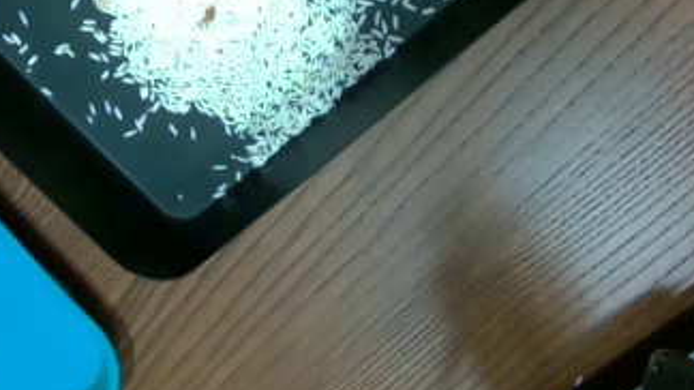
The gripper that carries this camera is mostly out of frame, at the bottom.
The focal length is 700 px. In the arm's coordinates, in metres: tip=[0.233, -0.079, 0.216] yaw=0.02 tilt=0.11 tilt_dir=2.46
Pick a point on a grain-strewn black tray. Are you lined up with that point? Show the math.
Grain-strewn black tray: at (129, 185)
Where the gripper would land: (349, 33)
Gap right in the image ≈ -0.107 m
Gap up in the image ≈ -0.078 m
Image right, in the arm's axes = (cos(yaw), sin(yaw)) = (cos(0.02), sin(0.02)) = (1.000, 0.020)
Image up, in the arm's axes = (-sin(yaw), cos(yaw)) = (-0.020, 1.000)
Move = gap right * image right + gap up * image up = -0.107 * (1.000, 0.020) + (-0.078) * (-0.020, 1.000) = (-0.105, -0.080) m
Goal = tip + move = (0.233, -0.079) + (-0.105, -0.080) = (0.128, -0.159) m
Length of the move = sqrt((-0.105)^2 + (-0.080)^2) = 0.132 m
Lined up (within 0.02 m)? 0.132 >= 0.02, so no
